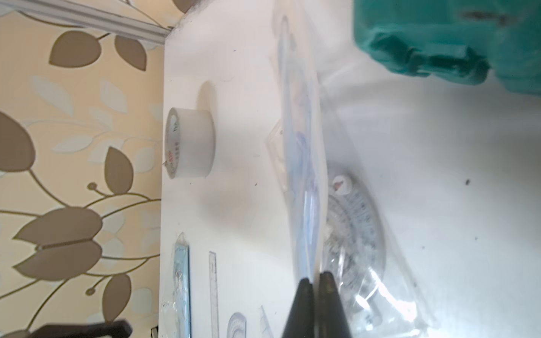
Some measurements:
The estimated depth of the spot at (x=453, y=321) from the camera is 114 mm.
From the camera's viewpoint, the farther of the spot at (x=152, y=268) and the spot at (x=348, y=205) is the spot at (x=152, y=268).
In this photo, of the spot at (x=280, y=194) and the spot at (x=360, y=262), the more distant one is the spot at (x=280, y=194).
The estimated depth of the spot at (x=55, y=119) from the camera is 631 mm.
The spot at (x=257, y=243) has a depth from the camera of 269 mm.
